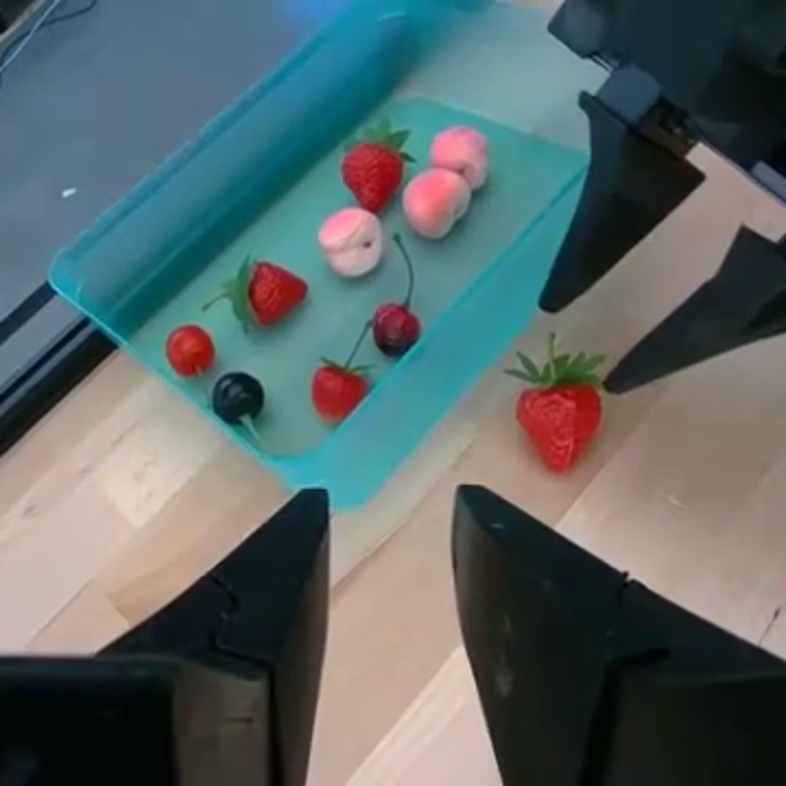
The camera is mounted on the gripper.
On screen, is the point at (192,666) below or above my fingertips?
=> The point at (192,666) appears below the fingertips in the image.
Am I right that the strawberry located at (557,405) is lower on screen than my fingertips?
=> No.
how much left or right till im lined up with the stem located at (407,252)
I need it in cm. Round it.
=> Roughly 4 cm to the right.
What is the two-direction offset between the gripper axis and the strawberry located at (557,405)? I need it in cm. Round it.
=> It's 9 cm to the right and 4 cm down.
